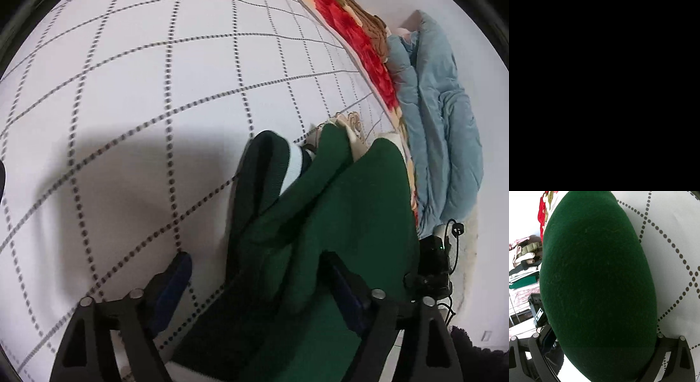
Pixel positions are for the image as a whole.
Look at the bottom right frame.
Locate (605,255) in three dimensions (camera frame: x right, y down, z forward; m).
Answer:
(0.001, -0.016, 0.045)

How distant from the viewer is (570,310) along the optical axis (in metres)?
0.05

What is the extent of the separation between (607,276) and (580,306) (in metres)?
0.02

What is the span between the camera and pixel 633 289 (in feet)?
0.16

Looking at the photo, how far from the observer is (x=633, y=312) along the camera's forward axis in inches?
1.88

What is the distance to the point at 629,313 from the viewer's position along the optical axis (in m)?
0.05

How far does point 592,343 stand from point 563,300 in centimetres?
3.2

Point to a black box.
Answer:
(537,308)

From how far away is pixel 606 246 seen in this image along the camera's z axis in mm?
45

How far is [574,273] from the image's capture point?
1.84 inches

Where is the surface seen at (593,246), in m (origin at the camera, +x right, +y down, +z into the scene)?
(-0.005, -0.021, 0.045)

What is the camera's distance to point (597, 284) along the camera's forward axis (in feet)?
0.15

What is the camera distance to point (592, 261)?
1.78 inches

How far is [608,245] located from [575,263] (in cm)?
2.0
